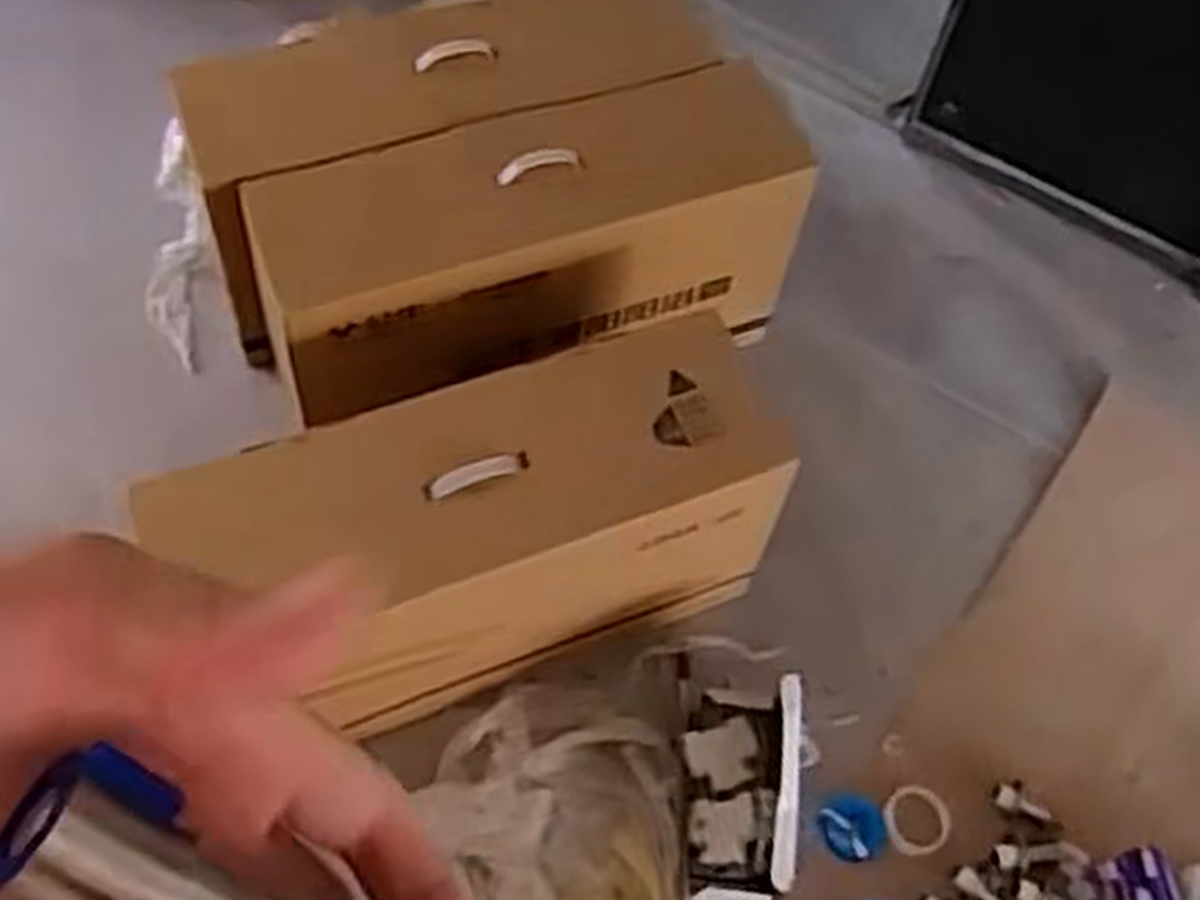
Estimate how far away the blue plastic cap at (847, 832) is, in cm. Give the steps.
Endpoints: (816, 826), (886, 826)
Real size: about 7.8 cm
Size in the image = 886 - 816 = 70 px
Focal length: about 1300 px
Distance = focal length * real size / size in the image = 1300 * 7.8 / 70 = 144.9 cm
